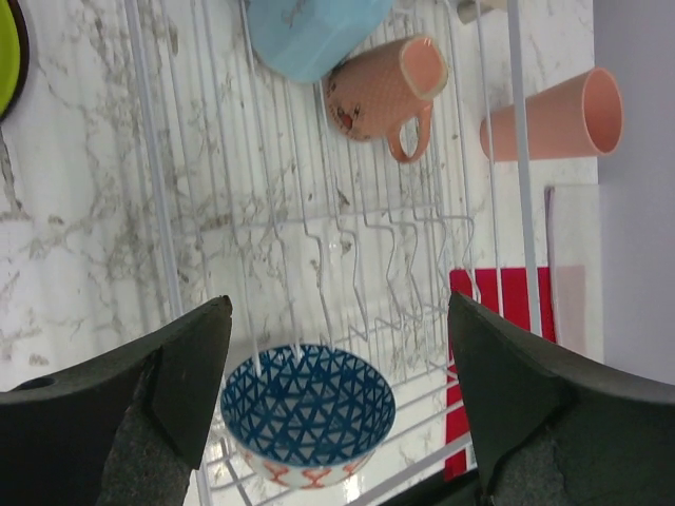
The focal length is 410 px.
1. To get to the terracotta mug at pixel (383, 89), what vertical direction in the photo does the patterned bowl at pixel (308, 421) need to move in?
up
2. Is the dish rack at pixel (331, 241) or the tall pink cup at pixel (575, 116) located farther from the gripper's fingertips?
the tall pink cup
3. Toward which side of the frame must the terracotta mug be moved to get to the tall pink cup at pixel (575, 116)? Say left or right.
right
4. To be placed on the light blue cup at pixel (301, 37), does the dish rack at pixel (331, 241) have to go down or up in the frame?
up
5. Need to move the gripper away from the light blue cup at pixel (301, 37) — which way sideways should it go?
right
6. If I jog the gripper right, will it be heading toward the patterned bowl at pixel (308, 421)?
no
